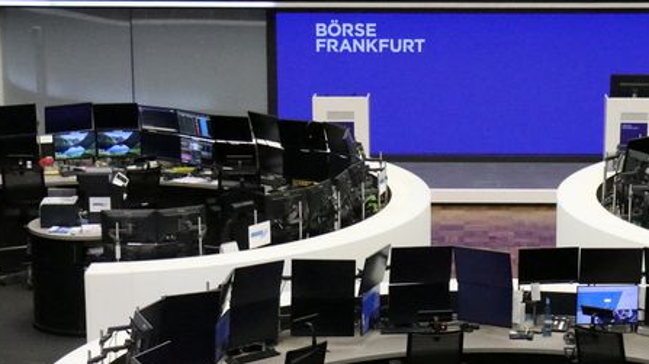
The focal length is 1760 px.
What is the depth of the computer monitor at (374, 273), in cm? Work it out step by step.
Opposite edges: (389, 247), (359, 294)
Physical size ≈ 35.1 cm
Size in pixels = √((389 − 359)² + (294 − 247)²) = 56 px
Distance from the camera = focal length × physical size / size in pixels = 1760 × 35.1 / 56 = 1103.1 cm
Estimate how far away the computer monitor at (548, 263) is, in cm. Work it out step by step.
Opposite edges: (516, 266), (578, 265)
Physical size ≈ 38.8 cm
Size in pixels = √((578 − 516)² + (266 − 265)²) = 62 px
Distance from the camera = focal length × physical size / size in pixels = 1760 × 38.8 / 62 = 1101.4 cm
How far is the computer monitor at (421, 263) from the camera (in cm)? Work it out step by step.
Opposite edges: (388, 266), (453, 264)
Physical size ≈ 40.0 cm
Size in pixels = √((453 − 388)² + (266 − 264)²) = 65 px
Distance from the camera = focal length × physical size / size in pixels = 1760 × 40.0 / 65 = 1083.1 cm
